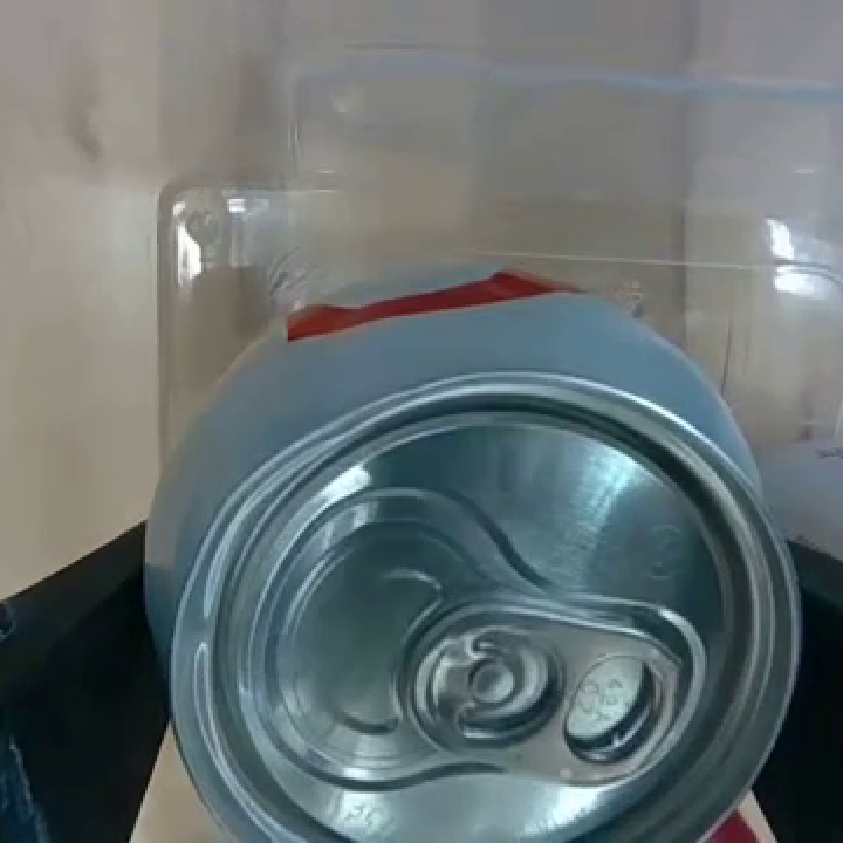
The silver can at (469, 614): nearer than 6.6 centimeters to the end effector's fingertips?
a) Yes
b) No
a

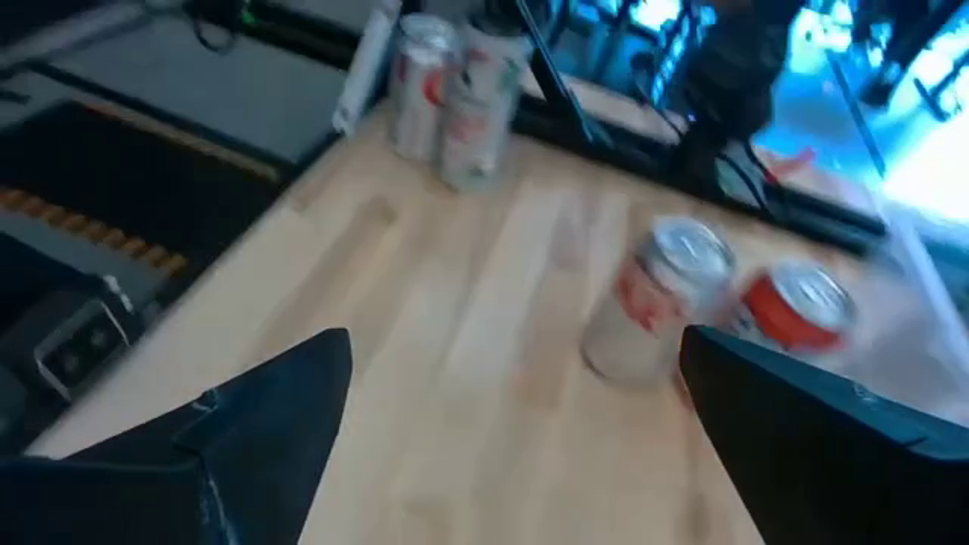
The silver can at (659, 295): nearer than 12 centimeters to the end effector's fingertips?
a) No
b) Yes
a

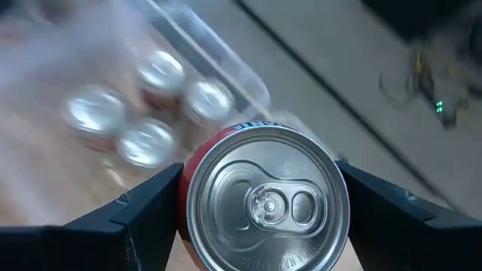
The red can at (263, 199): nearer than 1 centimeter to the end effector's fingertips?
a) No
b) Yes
a

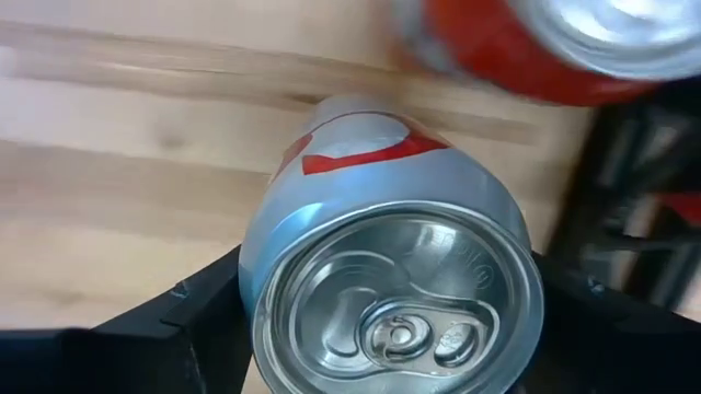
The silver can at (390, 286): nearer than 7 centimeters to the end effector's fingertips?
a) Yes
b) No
a

